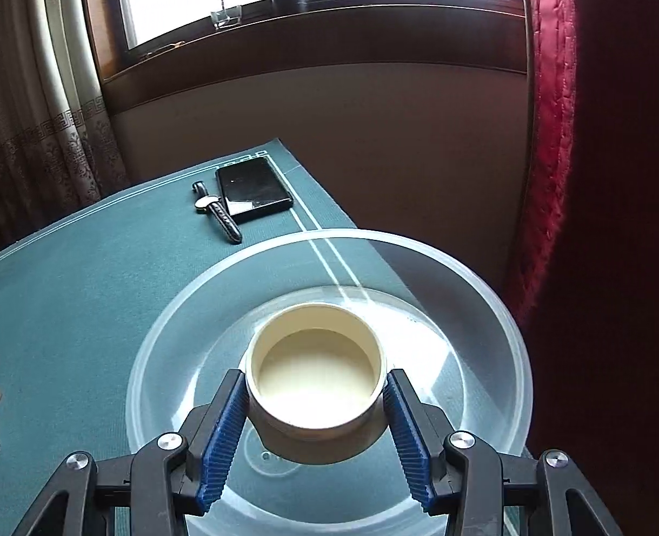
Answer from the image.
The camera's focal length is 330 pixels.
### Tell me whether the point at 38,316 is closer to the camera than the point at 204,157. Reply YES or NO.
YES

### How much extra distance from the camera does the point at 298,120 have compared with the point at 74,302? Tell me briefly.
Just about 36 cm.

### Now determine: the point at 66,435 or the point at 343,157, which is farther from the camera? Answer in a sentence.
The point at 343,157 is the farther one.

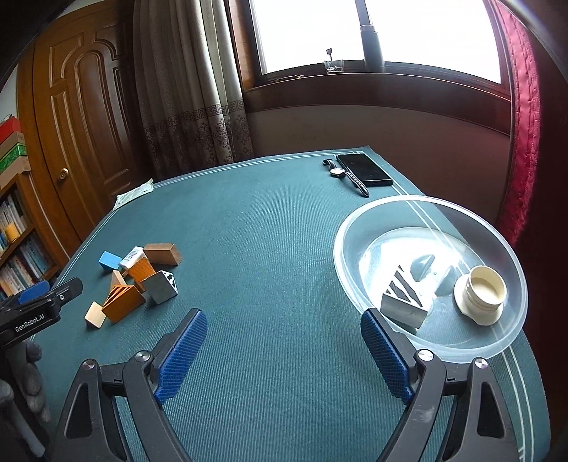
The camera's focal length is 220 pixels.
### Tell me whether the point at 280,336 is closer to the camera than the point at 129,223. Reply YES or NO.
YES

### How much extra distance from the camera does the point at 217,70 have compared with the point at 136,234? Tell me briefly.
Just about 30 cm.

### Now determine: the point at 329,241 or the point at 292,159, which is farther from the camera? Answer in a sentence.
The point at 292,159 is the farther one.

